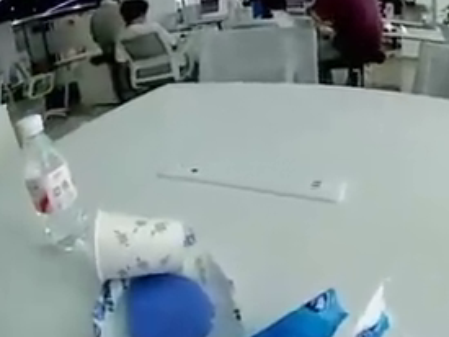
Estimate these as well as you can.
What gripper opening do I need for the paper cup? approx. 0.057 m
